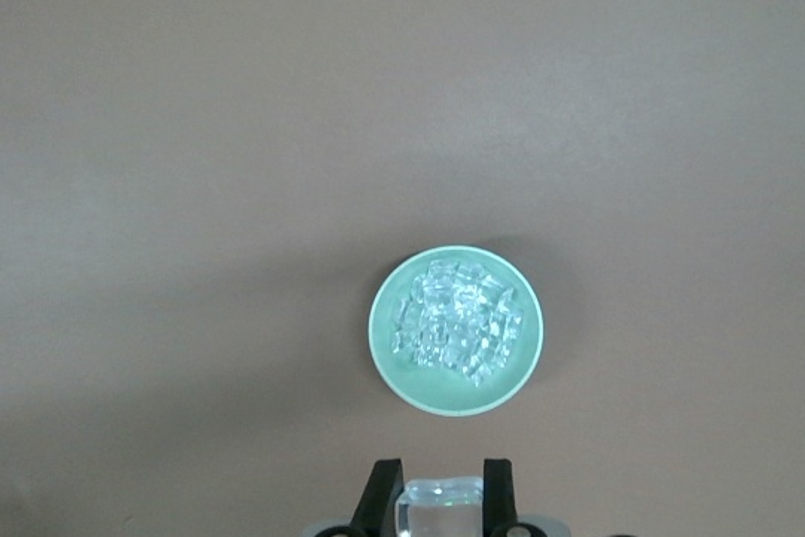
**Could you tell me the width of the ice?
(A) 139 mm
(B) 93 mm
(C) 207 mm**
B

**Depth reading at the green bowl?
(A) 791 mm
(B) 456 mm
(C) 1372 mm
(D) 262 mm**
B

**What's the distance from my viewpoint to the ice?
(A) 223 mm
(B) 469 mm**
B

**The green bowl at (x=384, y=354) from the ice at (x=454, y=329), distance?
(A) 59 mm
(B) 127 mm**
A

